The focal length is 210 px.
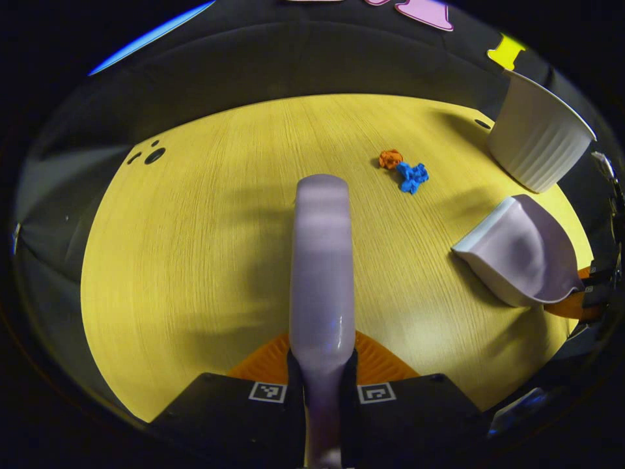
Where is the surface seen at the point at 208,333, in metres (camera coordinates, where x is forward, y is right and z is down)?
(0.166, -0.105, 0.111)

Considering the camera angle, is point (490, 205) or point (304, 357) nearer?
point (304, 357)

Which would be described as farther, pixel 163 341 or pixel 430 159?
pixel 430 159

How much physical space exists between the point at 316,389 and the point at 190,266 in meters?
0.19

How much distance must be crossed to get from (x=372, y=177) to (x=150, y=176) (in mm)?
384

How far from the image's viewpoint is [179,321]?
0.17 meters

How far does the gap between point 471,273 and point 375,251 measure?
121 mm

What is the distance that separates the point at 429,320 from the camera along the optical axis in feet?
0.54

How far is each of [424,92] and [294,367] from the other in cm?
70.6

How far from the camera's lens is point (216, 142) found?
31.4 centimetres

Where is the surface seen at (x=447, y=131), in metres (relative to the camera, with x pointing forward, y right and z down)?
(0.326, 0.287, -0.255)

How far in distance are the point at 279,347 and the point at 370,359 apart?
5.4cm

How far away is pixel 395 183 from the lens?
0.815 feet

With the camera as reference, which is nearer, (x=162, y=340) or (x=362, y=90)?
(x=162, y=340)

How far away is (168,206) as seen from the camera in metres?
0.25

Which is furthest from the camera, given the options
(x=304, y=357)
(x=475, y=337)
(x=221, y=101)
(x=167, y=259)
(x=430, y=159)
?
(x=221, y=101)

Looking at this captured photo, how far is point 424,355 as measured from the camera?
0.15 metres

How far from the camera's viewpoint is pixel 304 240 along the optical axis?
0.12 metres

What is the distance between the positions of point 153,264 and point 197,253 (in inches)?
2.90

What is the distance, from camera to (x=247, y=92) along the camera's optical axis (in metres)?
0.35

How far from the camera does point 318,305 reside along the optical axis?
10.5cm

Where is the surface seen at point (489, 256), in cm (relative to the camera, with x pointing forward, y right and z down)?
(18.3, 21.4, 3.0)

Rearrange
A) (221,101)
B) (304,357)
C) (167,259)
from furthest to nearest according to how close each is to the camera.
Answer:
(221,101) → (167,259) → (304,357)
